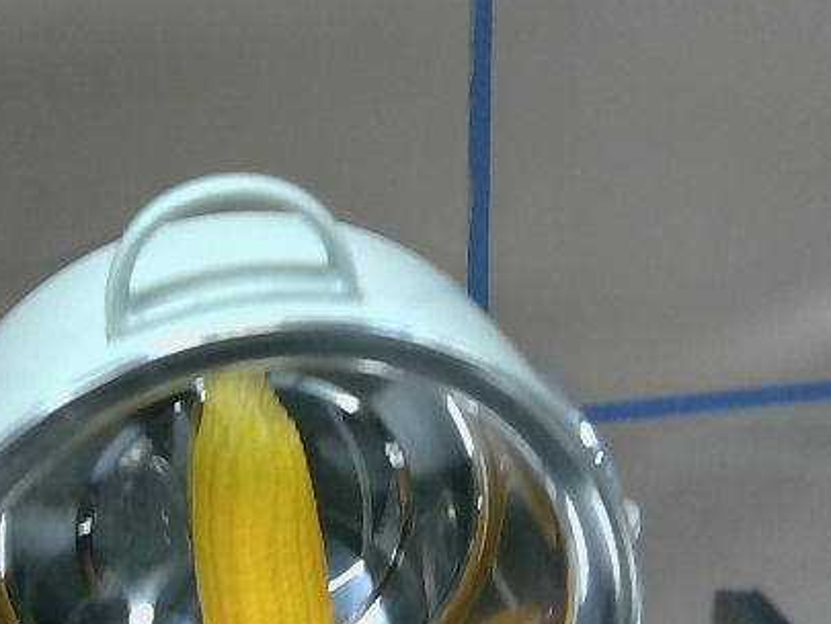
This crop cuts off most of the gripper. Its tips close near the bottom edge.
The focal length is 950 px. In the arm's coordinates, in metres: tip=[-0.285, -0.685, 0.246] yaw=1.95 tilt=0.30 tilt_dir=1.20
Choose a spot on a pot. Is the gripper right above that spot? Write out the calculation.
Pot: at (472, 508)
Spot straight below the gripper: (236, 242)
Gap right in the image ≈ 0.079 m
Gap up in the image ≈ -0.095 m
Image right, in the arm's axes = (cos(yaw), sin(yaw)) = (cos(1.95), sin(1.95)) = (-0.370, 0.929)
Image up, in the arm's axes = (-sin(yaw), cos(yaw)) = (-0.929, -0.370)
Move = gap right × image right + gap up × image up = 0.079 × (-0.370, 0.929) + (-0.095) × (-0.929, -0.370) = (0.059, 0.109) m
Goal = tip + move = (-0.285, -0.685) + (0.059, 0.109) = (-0.226, -0.576) m
Length of the move = √(0.059² + 0.109²) = 0.124 m
Lined up (within 0.02 m)? 0.124 ≥ 0.02, so no
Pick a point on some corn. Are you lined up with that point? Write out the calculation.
Corn: at (259, 555)
Spot straight below the gripper: (236, 242)
Gap right in the image ≈ -0.008 m (measured in the arm's xy plane; from this camera angle, the point appears right of the landing spot)
Gap up in the image ≈ -0.086 m
Image right, in the arm's axes = (cos(yaw), sin(yaw)) = (cos(1.95), sin(1.95)) = (-0.370, 0.929)
Image up, in the arm's axes = (-sin(yaw), cos(yaw)) = (-0.929, -0.370)
Move = gap right × image right + gap up × image up = -0.008 × (-0.370, 0.929) + (-0.086) × (-0.929, -0.370) = (0.083, 0.024) m
Goal = tip + move = (-0.285, -0.685) + (0.083, 0.024) = (-0.202, -0.661) m
Length of the move = √(0.083² + 0.024²) = 0.086 m
Lined up (within 0.02 m)? 0.086 ≥ 0.02, so no
